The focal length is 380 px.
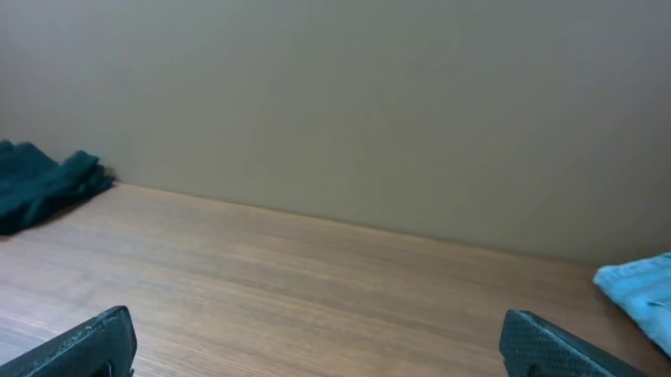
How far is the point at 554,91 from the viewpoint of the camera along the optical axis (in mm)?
511

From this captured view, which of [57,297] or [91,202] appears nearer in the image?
[57,297]

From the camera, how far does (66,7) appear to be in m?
0.647

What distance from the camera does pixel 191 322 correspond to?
0.398 m

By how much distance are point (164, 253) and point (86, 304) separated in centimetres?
12.2

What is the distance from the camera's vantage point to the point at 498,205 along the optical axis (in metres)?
0.586

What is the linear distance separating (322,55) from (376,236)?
11.57 inches

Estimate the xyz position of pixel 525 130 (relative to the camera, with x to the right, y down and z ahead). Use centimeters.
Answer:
(26.5, -8.2, 53.8)

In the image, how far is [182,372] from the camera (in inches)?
13.25

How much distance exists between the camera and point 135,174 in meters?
0.744

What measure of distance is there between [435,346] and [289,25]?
1.550 feet

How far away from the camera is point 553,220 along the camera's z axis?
1.881 ft

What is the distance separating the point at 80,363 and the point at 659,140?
646 millimetres

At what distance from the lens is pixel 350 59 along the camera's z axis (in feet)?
1.842

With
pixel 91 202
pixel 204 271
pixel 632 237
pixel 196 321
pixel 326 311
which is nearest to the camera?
pixel 196 321

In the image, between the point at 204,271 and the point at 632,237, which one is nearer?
the point at 204,271

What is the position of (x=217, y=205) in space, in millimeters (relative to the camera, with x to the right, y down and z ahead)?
(-214, 31, 691)

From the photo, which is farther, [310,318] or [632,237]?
[632,237]

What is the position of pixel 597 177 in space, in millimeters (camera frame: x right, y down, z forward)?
(364, -16, 537)

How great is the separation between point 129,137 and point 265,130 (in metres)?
0.286

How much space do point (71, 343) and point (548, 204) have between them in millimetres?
615

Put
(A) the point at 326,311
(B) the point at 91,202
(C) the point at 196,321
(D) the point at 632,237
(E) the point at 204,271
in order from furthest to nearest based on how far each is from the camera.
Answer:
(B) the point at 91,202 → (D) the point at 632,237 → (E) the point at 204,271 → (A) the point at 326,311 → (C) the point at 196,321

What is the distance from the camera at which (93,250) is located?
516 millimetres
